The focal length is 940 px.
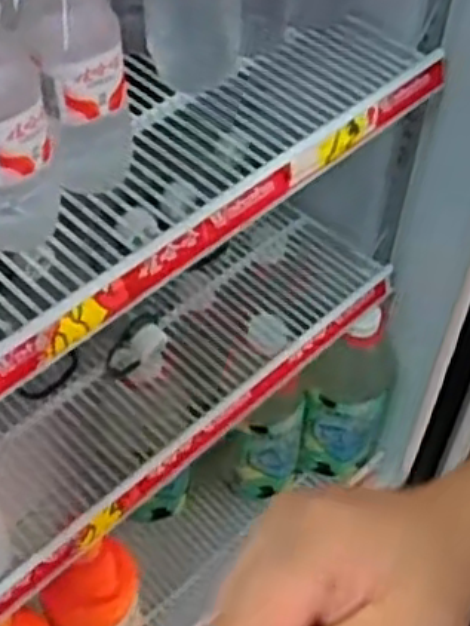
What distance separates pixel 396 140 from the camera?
0.83 metres

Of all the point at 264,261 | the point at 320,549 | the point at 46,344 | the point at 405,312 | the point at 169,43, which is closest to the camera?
the point at 320,549

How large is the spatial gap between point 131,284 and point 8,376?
0.305 feet

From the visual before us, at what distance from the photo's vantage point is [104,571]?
0.79 metres

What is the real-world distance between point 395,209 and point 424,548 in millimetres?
612

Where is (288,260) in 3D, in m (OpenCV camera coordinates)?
(0.053, -0.052, 0.933)

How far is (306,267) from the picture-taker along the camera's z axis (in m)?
0.93

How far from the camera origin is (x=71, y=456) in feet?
3.16

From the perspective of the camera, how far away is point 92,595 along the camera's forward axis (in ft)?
2.58

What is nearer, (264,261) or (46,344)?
(46,344)

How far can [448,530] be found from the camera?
30.0cm

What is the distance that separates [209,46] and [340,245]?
30.1 centimetres

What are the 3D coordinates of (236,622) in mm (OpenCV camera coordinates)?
(0, 89, 271)

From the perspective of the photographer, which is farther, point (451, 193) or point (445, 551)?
point (451, 193)

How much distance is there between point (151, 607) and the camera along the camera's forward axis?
100.9 cm

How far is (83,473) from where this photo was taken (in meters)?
0.98

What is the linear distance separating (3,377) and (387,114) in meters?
0.34

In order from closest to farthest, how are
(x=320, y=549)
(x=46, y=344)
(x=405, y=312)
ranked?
(x=320, y=549)
(x=46, y=344)
(x=405, y=312)

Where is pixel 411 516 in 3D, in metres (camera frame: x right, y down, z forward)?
(0.056, 0.065, 0.299)

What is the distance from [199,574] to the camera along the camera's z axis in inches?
40.91

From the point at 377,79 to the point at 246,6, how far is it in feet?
0.45

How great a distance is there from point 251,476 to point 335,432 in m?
0.10

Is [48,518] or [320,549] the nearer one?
[320,549]
